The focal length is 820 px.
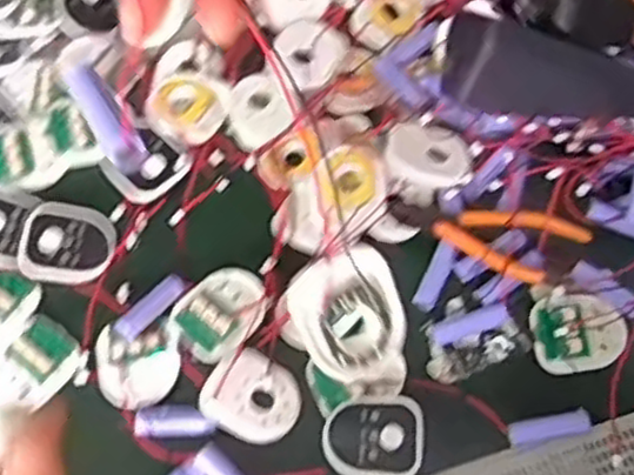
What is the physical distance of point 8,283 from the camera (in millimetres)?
541

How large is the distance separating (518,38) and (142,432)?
33.3 centimetres

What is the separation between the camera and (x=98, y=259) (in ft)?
1.789

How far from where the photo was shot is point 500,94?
272mm

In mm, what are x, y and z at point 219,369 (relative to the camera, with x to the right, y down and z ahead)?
(-60, 82, 502)

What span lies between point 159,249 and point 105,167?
0.070m

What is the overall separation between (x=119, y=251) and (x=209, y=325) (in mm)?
89

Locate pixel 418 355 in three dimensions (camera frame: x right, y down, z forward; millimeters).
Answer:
(64, 75, 514)

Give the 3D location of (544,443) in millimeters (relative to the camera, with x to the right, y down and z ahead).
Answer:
(136, 124, 479)

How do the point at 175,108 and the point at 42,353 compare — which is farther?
the point at 175,108

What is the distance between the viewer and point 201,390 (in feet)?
1.618

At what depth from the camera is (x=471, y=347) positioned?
518mm

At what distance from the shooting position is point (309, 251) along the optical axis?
0.548m

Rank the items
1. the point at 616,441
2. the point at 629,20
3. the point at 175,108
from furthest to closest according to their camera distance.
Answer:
the point at 175,108 → the point at 616,441 → the point at 629,20

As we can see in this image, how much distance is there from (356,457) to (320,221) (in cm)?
16.2

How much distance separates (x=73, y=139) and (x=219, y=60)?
0.117 metres

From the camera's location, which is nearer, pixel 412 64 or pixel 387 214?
pixel 387 214

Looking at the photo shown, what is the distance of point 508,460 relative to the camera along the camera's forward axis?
47.8 cm

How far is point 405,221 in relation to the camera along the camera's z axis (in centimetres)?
54.6

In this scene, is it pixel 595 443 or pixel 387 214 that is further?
pixel 387 214

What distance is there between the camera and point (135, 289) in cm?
54.8

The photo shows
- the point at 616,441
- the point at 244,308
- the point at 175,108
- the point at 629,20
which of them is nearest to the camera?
the point at 629,20

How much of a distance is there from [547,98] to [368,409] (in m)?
0.264
